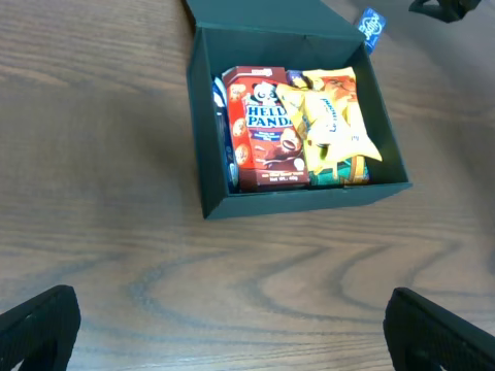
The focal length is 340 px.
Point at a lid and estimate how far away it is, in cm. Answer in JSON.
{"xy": [303, 17], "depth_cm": 39.9}
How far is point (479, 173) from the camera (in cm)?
47.8
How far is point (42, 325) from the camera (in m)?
0.078
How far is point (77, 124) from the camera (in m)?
0.349
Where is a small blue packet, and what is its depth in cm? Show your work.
Position in the image: (372, 22)
Endpoints: (357, 25), (380, 35)
Span in the image = √((380 − 357)² + (35 − 25)²) = 25 px
True span ≈ 3.7 cm
Depth = focal length × true span ÷ span in the image = 340 × 3.7 ÷ 25 = 50.3 cm
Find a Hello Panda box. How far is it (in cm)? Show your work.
Position in the image: (269, 158)
Endpoints: (231, 133), (291, 123)
Span in the image = √((291 − 231)² + (133 − 123)²) = 61 px
True span ≈ 6.5 cm
Depth = focal length × true span ÷ span in the image = 340 × 6.5 ÷ 61 = 36.2 cm
